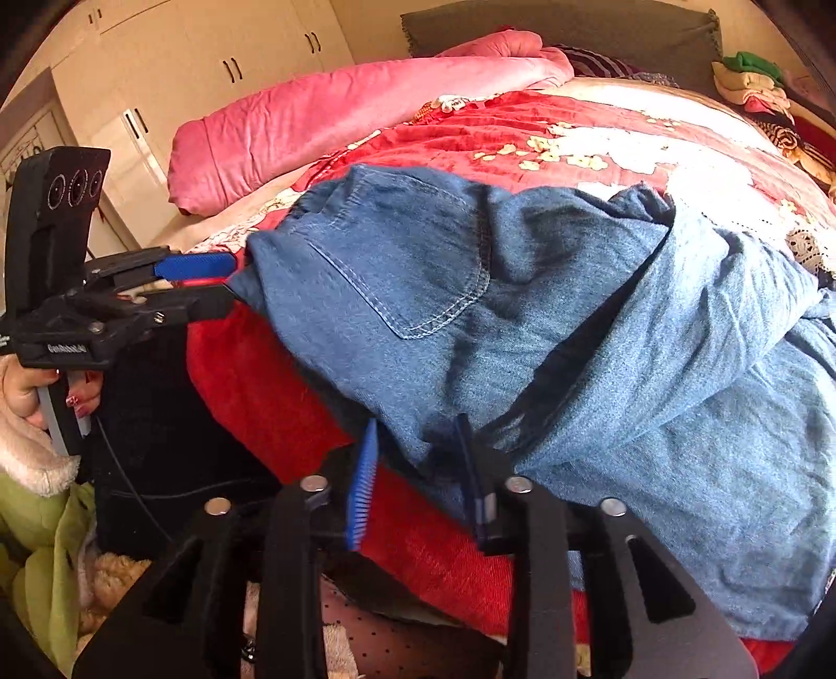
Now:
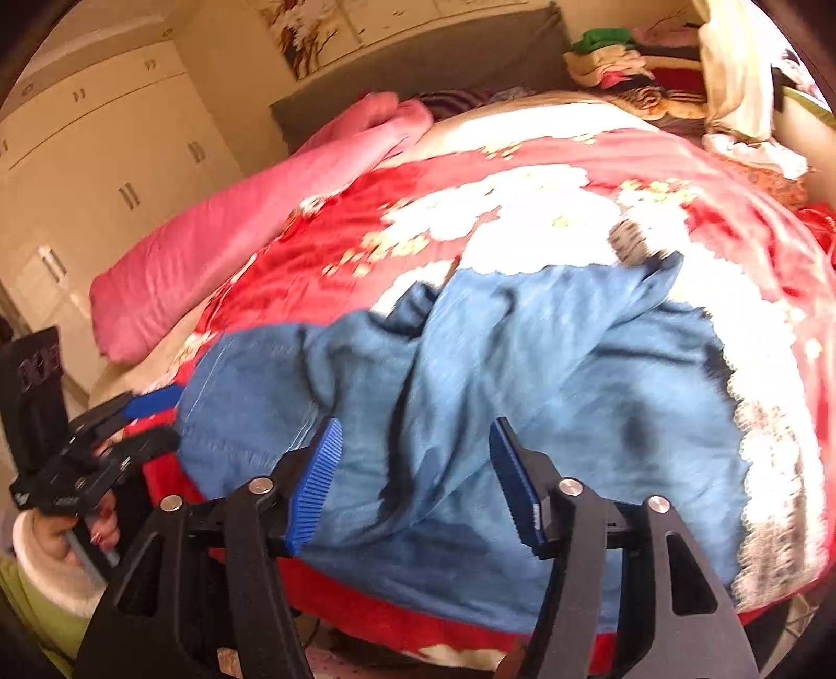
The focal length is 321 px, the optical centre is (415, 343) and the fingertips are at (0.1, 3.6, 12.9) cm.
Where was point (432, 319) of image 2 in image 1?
[678, 218]
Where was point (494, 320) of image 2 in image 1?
[722, 254]
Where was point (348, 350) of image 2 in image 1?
[572, 214]
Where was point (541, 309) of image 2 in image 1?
[761, 264]
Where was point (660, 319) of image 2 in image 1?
[826, 331]
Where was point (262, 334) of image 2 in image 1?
[420, 175]
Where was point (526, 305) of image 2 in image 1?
[750, 253]
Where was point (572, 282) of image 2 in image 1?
[774, 257]
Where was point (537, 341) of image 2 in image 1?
[763, 289]
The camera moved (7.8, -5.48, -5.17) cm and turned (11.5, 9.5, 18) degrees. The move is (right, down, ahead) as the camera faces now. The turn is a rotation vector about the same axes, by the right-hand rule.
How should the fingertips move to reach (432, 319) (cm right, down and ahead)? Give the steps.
Match in image 1: (678, 218)
Lens distortion: too large to triangulate
Depth ≈ 19.2 cm
Right of the camera = (x - centre x) * depth / focal length = (432 - 415) * 19.2 / 321 = 1.0 cm
Down from the camera = (y - centre y) * depth / focal length = (319 - 343) * 19.2 / 321 = -1.4 cm
From the fingertips = (right, down, depth) - fingertips = (1.0, -1.4, 19.2) - (0.1, 3.6, 12.9) = (0.9, -5.0, 6.3) cm
Would closing now pinch that exact spot? no
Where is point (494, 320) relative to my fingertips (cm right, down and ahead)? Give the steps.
Match in image 1: (722, 254)
Lens distortion: too large to triangulate
Depth ≈ 19.3 cm
Right of the camera ≈ 4.9 cm
Down from the camera ≈ -1.4 cm
From the fingertips = (right, down, depth) - fingertips = (4.9, -1.4, 19.3) - (0.1, 3.6, 12.9) = (4.8, -5.0, 6.4) cm
Would closing now pinch that exact spot? no
